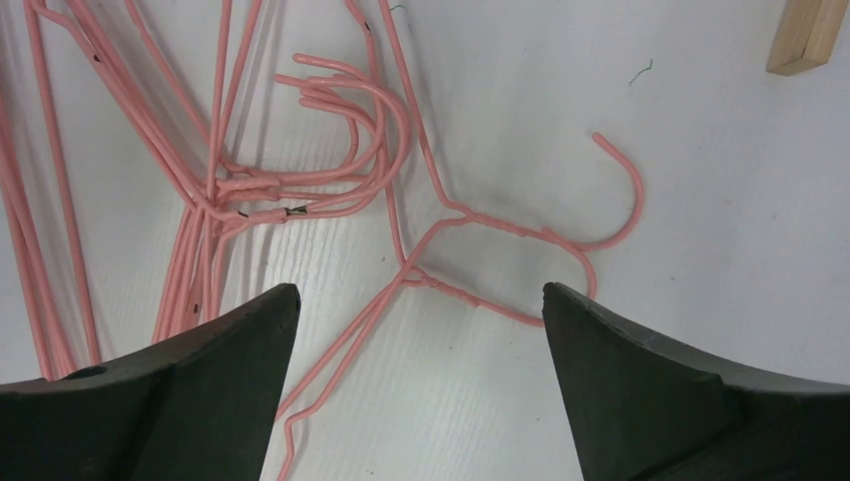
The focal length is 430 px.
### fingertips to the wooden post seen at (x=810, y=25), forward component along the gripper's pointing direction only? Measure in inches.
Roughly 5.2 inches

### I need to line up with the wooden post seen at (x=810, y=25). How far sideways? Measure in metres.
0.190 metres to the right

